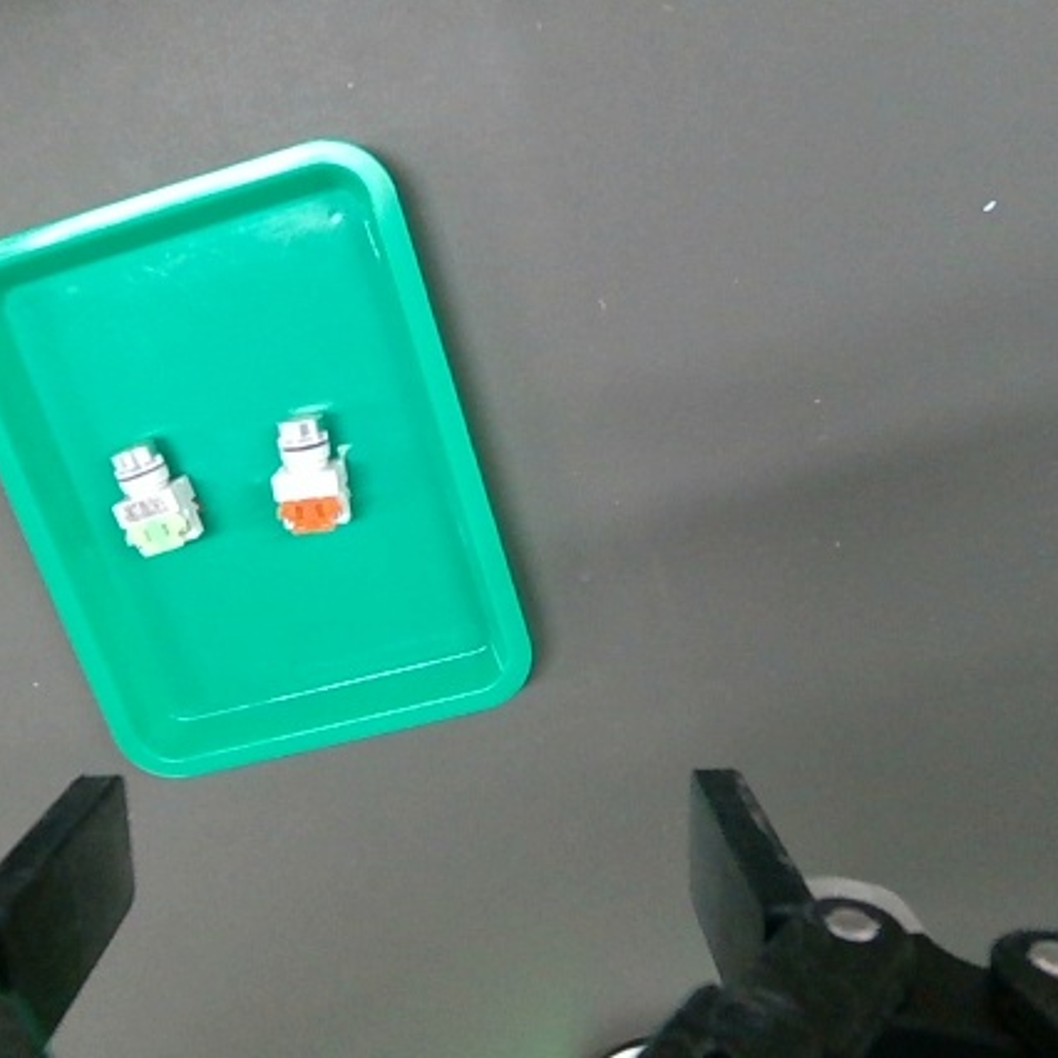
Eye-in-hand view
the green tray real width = 26.6cm
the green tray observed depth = 54.2cm
